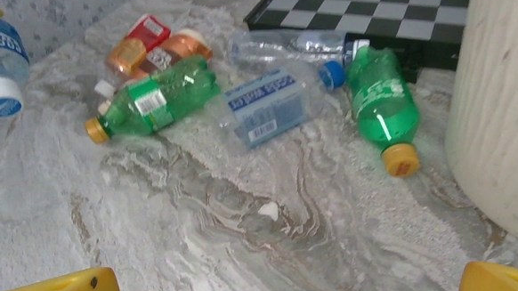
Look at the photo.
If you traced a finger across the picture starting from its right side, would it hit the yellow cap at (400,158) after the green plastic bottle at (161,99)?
No
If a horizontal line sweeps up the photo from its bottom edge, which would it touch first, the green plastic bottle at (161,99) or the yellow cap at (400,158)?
The yellow cap
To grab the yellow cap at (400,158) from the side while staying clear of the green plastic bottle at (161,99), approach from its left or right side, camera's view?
Right
